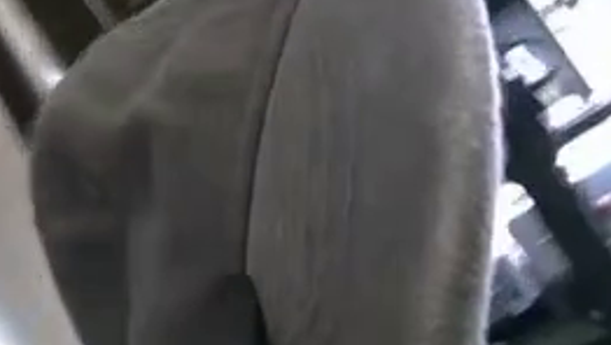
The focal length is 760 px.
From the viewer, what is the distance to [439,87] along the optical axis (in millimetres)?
77

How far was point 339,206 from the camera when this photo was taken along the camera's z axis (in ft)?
0.28

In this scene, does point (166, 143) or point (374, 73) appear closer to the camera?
point (374, 73)

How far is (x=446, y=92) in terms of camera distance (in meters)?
0.08

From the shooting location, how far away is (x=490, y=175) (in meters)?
0.07

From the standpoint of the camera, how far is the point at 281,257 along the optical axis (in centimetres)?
9.3

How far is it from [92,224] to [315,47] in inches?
2.52

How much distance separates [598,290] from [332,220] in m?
0.61

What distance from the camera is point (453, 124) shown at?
0.08m

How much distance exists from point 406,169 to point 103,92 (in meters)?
0.08

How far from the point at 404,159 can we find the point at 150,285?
6.2cm

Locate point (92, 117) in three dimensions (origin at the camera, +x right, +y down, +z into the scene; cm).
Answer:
(-4.0, -1.0, 13.7)

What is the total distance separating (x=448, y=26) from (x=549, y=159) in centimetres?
58.0

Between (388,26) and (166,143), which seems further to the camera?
(166,143)

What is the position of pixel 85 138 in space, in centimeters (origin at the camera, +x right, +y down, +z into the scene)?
(-4.1, -0.6, 13.7)

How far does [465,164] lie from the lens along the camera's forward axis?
7.5 cm

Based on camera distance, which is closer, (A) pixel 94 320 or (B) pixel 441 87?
(B) pixel 441 87

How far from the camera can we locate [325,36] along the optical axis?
9.3cm

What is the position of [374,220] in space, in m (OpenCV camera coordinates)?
(0.007, 0.005, 0.079)

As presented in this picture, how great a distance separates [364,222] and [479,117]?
0.051ft

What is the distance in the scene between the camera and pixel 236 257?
4.28 inches
